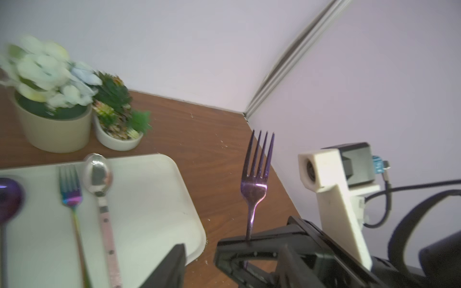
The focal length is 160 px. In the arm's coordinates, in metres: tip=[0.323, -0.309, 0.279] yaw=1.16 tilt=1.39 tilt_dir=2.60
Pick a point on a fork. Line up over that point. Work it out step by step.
Fork: at (255, 186)
Where the gripper would land: below the image
Offset right in the image ≈ 0.028 m
Offset up in the image ≈ 0.055 m
Image right, in the arm's axes = (cos(yaw), sin(yaw)) = (cos(1.16), sin(1.16)) = (0.399, 0.917)
Image up, in the arm's axes = (-sin(yaw), cos(yaw)) = (-0.917, 0.399)
Move = offset right · image right + offset up · image up = 0.028 · (0.399, 0.917) + 0.055 · (-0.917, 0.399) = (-0.039, 0.048) m
Goal = tip + move = (0.323, -0.309) + (-0.039, 0.048) = (0.284, -0.261) m
Length of the move = √((-0.039)² + 0.048²) = 0.062 m
Lined up already (within 0.02 m)? 0.062 ≥ 0.02, so no
